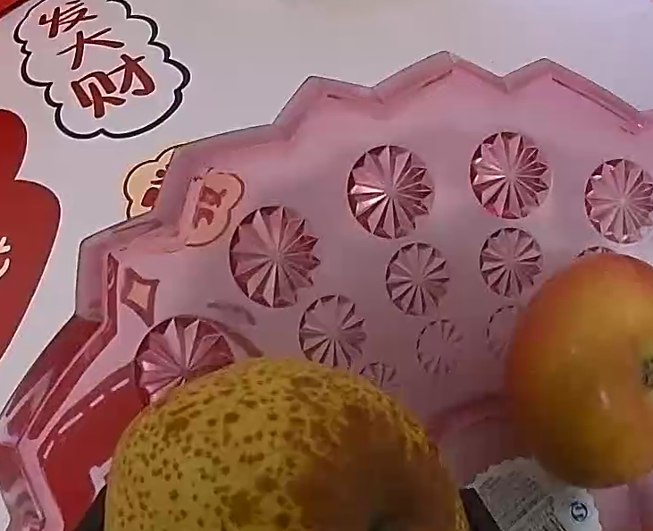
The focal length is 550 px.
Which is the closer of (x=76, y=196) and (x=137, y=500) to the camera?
(x=137, y=500)

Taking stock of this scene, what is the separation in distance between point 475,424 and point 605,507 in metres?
0.055

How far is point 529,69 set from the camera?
17.1cm

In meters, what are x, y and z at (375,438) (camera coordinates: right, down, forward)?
(0.008, 0.026, 0.081)

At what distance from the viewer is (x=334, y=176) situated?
0.543 ft

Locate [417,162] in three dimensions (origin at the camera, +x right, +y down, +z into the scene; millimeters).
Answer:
(29, -34, 174)

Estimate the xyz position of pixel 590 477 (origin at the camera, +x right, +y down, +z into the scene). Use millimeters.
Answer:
(70, 52, 124)

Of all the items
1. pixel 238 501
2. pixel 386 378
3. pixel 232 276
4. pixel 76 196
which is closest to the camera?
pixel 238 501

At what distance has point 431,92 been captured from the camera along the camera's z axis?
0.557 ft

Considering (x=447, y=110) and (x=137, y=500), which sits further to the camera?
(x=447, y=110)

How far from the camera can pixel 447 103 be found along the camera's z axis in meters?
0.171

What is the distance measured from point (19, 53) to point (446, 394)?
13.52 inches

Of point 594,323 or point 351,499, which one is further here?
point 594,323

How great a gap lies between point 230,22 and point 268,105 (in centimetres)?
9.0

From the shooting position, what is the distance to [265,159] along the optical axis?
0.510 feet

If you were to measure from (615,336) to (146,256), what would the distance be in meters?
0.120

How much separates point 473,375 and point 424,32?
21.6 cm

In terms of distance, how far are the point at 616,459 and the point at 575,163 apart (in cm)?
10.3

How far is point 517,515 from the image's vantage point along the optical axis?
15.3 centimetres

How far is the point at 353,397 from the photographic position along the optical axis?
0.085 meters

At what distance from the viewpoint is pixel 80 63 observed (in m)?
0.298

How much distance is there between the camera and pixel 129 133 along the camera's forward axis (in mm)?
257

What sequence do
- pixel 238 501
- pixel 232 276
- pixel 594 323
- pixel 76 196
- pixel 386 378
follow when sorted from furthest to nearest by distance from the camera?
1. pixel 76 196
2. pixel 386 378
3. pixel 232 276
4. pixel 594 323
5. pixel 238 501
